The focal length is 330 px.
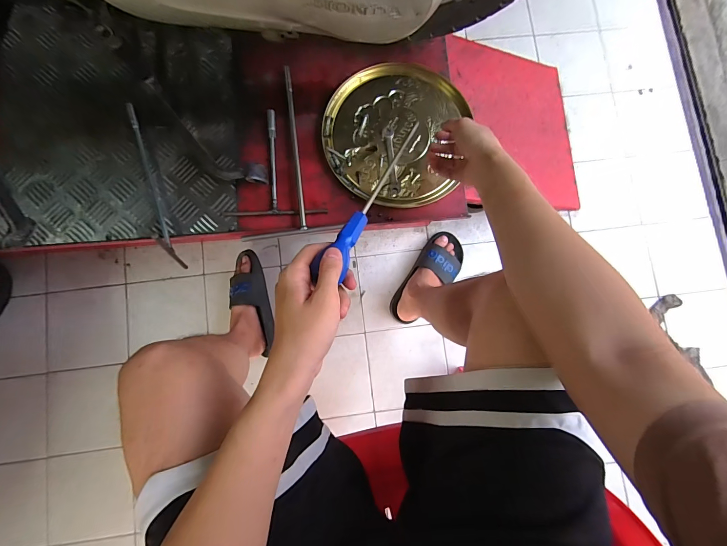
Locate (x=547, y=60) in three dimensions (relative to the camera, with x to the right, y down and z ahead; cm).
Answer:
(54.4, -62.8, 99.1)

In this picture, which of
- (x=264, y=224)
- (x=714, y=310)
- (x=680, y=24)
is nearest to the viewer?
(x=264, y=224)

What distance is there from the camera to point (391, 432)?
0.475 meters

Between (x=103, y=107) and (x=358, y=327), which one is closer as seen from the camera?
(x=103, y=107)

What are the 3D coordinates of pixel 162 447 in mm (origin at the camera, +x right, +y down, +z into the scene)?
(-182, 158, 304)

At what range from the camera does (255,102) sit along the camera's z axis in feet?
1.942

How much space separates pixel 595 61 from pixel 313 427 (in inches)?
48.49

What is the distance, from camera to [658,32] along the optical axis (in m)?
1.027

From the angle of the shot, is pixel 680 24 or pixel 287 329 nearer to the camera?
pixel 287 329

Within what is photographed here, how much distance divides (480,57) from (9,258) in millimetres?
1292

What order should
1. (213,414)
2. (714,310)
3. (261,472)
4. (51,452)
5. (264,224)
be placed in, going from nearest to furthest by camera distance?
(261,472), (213,414), (264,224), (51,452), (714,310)

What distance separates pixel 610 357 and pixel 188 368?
0.376m

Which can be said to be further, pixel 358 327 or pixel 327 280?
pixel 358 327

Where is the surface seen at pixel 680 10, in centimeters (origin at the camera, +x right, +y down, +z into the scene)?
(101.5, -84.0, 107.0)

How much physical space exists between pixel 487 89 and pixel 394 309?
0.605 meters

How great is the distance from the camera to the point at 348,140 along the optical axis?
0.583m

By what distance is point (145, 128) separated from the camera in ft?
1.909

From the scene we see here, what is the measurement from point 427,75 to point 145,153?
1.666 ft

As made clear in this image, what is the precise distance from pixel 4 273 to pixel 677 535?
50.43 inches

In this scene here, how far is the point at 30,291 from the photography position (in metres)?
0.868

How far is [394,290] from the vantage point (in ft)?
2.897

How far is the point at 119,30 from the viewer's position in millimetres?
405

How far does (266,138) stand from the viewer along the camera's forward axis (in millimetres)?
587
